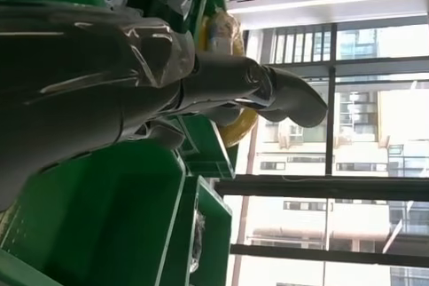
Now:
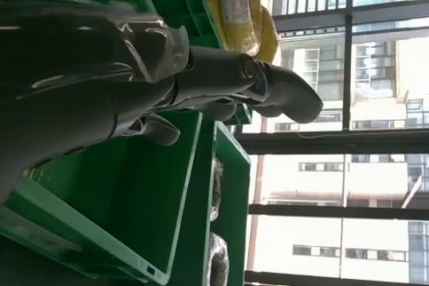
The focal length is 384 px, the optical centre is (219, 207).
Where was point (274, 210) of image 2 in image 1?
[257, 252]
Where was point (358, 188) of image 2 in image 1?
[341, 228]
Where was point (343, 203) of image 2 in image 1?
[326, 246]
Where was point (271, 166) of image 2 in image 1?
[256, 205]
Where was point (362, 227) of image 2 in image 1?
[344, 270]
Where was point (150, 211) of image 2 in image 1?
[129, 269]
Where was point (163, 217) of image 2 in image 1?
[142, 275]
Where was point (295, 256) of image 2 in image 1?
out of view
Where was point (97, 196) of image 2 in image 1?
[77, 253]
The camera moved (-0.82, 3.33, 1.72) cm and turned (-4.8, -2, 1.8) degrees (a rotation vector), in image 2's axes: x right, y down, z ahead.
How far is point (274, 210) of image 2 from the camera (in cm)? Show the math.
In image 1: (257, 252)
Lens distortion: small
With the camera's turn undone = (257, 252) rotated by (4.8, 2, -1.8) degrees = (271, 218)
Parallax in y = 218 - 210 = 8 px, too small to triangulate
Depth: about 181.6 cm
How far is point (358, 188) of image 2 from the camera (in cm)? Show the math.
In image 1: (341, 228)
Lens distortion: small
With the camera's turn undone = (341, 228) rotated by (4.8, 2, -1.8) degrees = (356, 192)
Parallax in y = 192 - 188 = 4 px, too small to triangulate
Depth: about 172.6 cm
